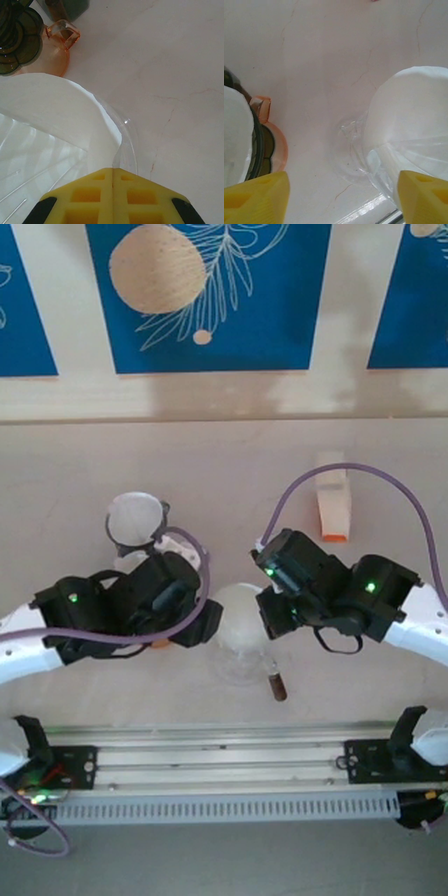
Query: fingertips to the white paper coffee filter located at (420,112), full move in tool frame pls
Answer in centimetres.
Result: 6.8cm right, 0.2cm up and 7.6cm forward in the hand's frame.
